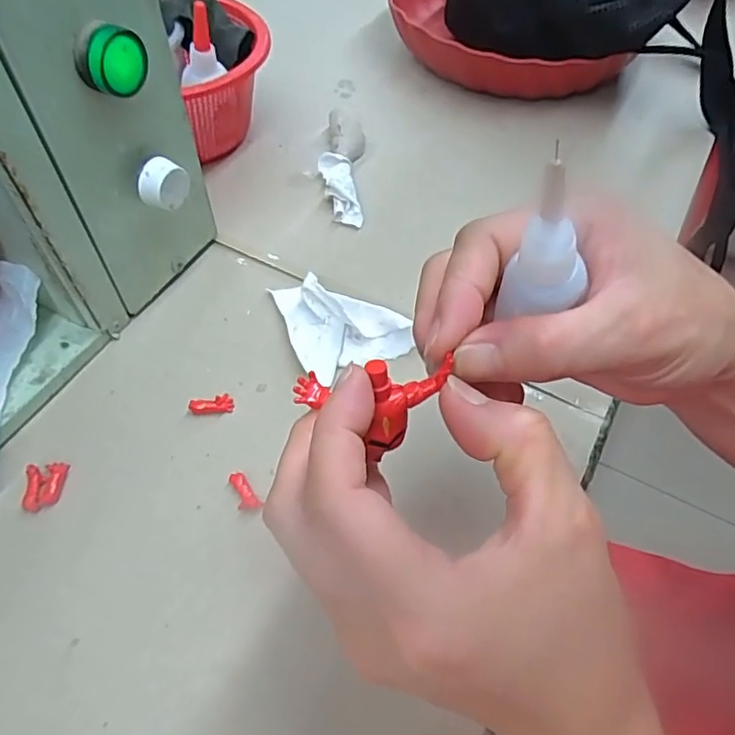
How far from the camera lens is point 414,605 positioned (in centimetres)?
13.9

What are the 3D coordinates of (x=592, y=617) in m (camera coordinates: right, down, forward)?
(0.060, 0.067, 0.157)

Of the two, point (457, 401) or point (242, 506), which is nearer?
point (457, 401)

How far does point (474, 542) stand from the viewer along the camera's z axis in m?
0.246

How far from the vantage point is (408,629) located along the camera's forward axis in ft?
0.456

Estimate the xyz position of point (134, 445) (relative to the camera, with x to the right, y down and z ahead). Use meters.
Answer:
(-0.123, 0.041, 0.310)

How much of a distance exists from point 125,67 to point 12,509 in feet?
0.696

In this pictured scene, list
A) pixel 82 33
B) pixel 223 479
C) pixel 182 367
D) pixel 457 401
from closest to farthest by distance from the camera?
pixel 457 401
pixel 82 33
pixel 223 479
pixel 182 367

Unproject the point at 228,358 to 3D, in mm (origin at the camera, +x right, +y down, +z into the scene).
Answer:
(-81, -5, 343)

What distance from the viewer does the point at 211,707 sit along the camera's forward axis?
23.9cm

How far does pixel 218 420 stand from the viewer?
0.319 m

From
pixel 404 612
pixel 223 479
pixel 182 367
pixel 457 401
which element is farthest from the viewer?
pixel 182 367

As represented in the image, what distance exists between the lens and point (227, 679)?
24.6 centimetres

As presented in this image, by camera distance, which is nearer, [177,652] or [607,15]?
[177,652]

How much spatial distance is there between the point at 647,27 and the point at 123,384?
17.67 inches

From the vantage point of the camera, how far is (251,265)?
381mm

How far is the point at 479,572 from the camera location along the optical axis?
0.147m

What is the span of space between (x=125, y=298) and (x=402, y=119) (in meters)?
0.281

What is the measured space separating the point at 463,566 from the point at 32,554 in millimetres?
225

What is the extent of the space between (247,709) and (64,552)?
0.372 ft

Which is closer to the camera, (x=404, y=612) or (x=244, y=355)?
(x=404, y=612)

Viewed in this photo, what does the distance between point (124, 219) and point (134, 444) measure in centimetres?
12.1

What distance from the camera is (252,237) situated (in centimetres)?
39.6
